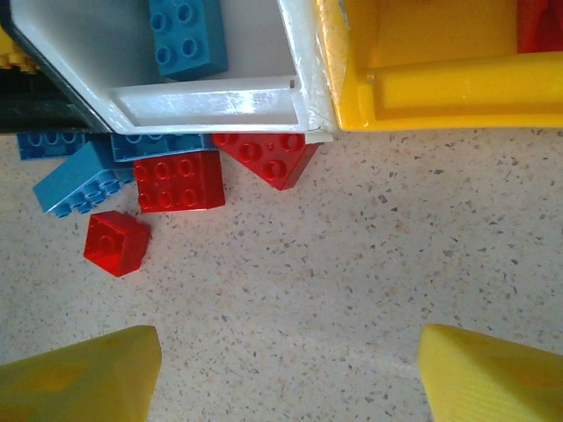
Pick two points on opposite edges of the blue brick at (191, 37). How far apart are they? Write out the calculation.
Physical span ≈ 3.5 cm
Opposite edges: (155, 42), (223, 34)
Span in pixels = sqrt((223 - 155)^2 + (42 - 34)^2) = 68 px
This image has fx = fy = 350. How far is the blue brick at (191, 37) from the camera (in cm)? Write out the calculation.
Distance from the camera = focal length * physical span / span in pixels = 350 * 3.5 / 68 = 18.0 cm
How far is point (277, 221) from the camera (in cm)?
19.5
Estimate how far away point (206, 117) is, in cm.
15.8
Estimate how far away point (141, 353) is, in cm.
8.3
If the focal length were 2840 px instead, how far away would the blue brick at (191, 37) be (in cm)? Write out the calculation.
Distance from the camera = focal length * physical span / span in pixels = 2840 * 3.5 / 68 = 146.2 cm
